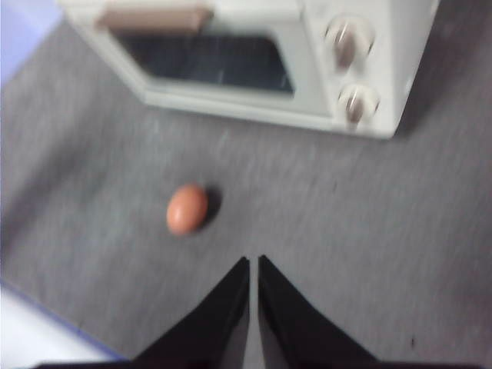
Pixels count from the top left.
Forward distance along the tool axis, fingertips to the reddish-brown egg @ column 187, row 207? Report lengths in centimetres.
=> Measured along the approach axis, the fingertips are short of the reddish-brown egg @ column 187, row 207 by 24.5 centimetres.
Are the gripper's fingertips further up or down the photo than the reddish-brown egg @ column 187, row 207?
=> The gripper's fingertips are further down in the photo.
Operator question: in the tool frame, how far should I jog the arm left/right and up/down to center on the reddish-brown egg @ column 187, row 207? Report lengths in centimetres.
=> Aligning the claw with the reddish-brown egg @ column 187, row 207 in the gripper's own frame takes 7.3 centimetres to the left and 9.3 centimetres down.
